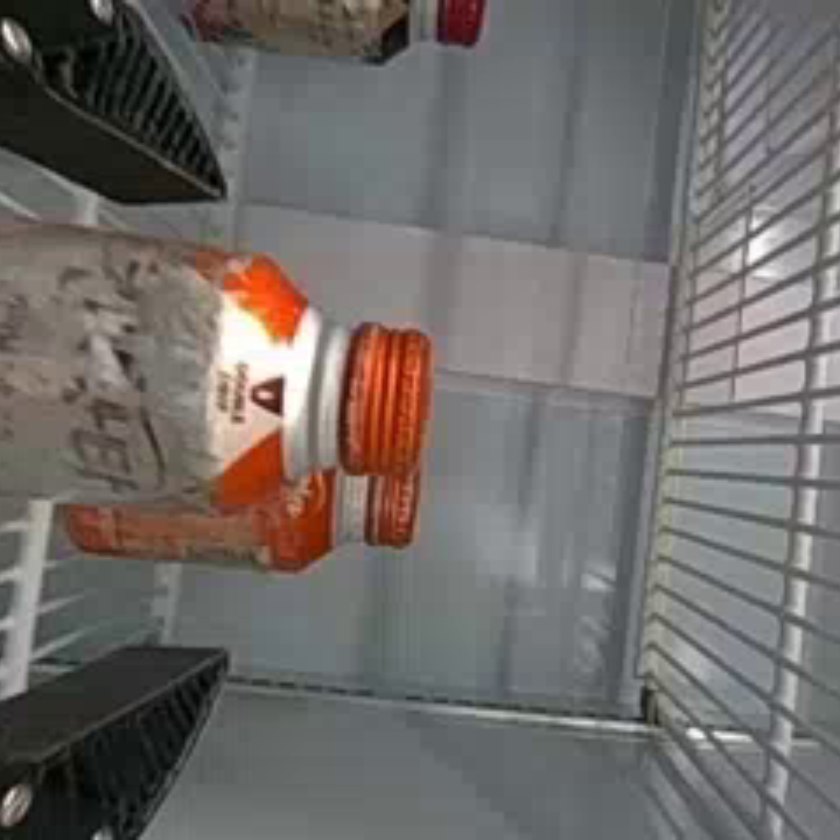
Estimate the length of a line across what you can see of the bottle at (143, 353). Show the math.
Real span ≈ 5.7 cm
Edges: (131, 498), (153, 244)
Span in pixels = √((153 - 131)² + (498 - 244)²) = 255 px
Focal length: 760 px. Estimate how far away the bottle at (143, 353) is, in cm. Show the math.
Depth = focal length × real span / span in pixels = 760 × 5.7 / 255 = 17.0 cm
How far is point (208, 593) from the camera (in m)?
0.439
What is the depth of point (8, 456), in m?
0.162
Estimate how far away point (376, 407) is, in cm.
17.9
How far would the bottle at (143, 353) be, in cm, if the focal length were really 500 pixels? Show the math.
Depth = focal length × real span / span in pixels = 500 × 5.7 / 255 = 11.2 cm
